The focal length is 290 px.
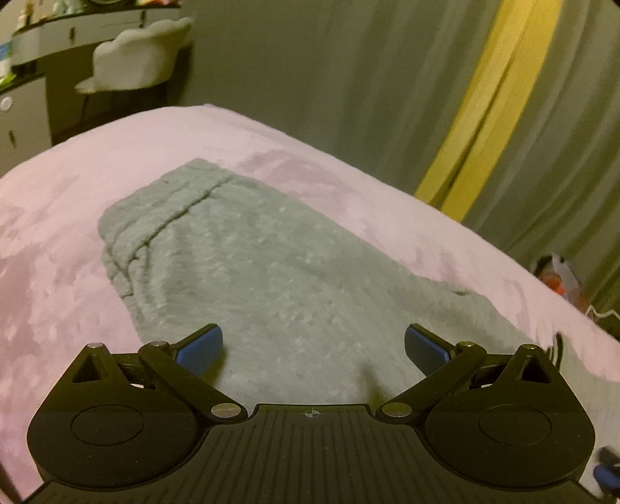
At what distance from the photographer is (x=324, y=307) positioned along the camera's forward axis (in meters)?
0.240

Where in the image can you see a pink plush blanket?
[57,216]

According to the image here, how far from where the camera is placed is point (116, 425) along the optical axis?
0.157ft

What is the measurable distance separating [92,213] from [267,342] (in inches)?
9.54

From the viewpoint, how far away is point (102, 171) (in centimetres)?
30.8

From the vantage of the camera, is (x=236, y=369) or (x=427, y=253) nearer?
(x=236, y=369)

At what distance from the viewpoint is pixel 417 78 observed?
2.824 feet

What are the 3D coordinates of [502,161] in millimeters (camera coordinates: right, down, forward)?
(720, -366, 873)

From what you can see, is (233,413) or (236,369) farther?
(236,369)

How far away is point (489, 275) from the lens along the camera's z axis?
37.4 centimetres

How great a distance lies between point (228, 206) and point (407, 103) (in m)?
0.979

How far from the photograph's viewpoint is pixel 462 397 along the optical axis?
0.061 m

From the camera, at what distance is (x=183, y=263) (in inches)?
7.64

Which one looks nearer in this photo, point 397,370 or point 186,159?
point 397,370

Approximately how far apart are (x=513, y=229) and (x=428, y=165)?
479 mm

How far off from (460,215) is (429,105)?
0.456 m

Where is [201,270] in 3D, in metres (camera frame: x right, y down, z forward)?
(-0.078, 0.008, 0.203)

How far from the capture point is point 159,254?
0.610 ft
